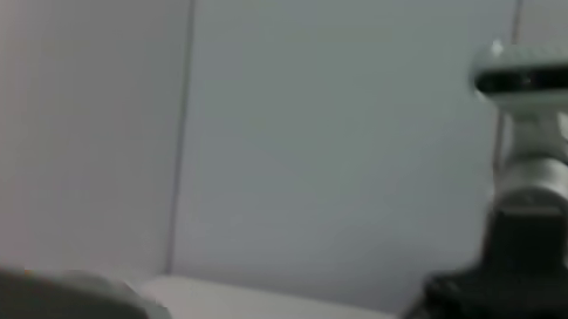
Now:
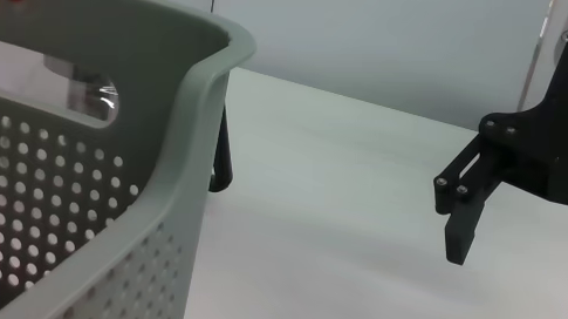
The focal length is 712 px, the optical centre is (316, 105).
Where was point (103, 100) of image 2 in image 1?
out of view
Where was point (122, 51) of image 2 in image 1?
out of view
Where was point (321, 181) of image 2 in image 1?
out of view
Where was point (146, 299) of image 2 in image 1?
out of view
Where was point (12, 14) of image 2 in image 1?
out of view
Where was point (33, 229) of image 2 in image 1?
out of view
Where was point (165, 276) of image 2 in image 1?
out of view
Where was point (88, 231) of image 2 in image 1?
out of view
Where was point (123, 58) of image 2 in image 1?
out of view
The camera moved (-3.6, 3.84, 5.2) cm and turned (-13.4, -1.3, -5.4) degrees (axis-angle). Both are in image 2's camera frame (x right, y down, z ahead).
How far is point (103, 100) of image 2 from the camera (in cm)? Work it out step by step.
In image 1: out of view, so can't triangulate
Depth ≈ 47.4 cm
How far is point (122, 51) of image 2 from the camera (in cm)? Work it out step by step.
In image 1: out of view, so can't triangulate
Depth ≈ 30.3 cm
